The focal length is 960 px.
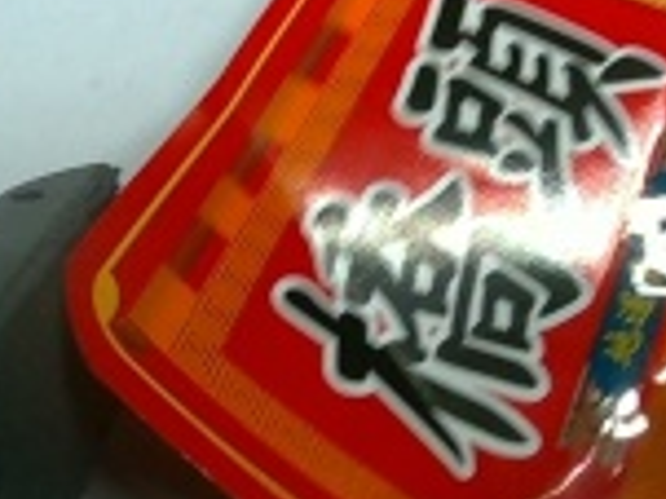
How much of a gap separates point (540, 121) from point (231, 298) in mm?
47

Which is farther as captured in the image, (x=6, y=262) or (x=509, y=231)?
(x=509, y=231)

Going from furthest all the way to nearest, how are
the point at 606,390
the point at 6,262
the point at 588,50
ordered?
the point at 588,50 > the point at 606,390 > the point at 6,262

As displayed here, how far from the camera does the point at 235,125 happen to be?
4.59 inches

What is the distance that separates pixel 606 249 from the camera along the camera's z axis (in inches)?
4.50

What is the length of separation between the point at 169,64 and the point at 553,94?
50mm

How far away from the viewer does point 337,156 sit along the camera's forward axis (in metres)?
0.12

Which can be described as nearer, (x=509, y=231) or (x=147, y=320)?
(x=147, y=320)

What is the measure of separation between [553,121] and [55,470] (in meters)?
0.07

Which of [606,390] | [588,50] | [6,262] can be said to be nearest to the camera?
[6,262]

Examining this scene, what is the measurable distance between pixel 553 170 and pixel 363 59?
2.8 cm

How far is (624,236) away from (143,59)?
6.5cm

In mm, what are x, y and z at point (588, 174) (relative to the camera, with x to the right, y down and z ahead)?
(32, -9, 119)

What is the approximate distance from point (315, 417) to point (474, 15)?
6.2 cm

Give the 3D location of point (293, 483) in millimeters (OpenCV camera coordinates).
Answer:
(-4, 23, 95)

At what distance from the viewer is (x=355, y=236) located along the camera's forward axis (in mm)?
111

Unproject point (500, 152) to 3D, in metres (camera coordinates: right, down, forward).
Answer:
(0.021, -0.012, 0.119)

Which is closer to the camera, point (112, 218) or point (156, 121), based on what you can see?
point (112, 218)

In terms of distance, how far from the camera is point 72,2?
0.420 ft

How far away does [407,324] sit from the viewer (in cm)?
10.6

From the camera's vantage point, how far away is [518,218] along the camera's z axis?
0.12 metres

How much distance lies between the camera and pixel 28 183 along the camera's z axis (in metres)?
0.11

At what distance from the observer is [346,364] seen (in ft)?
0.34
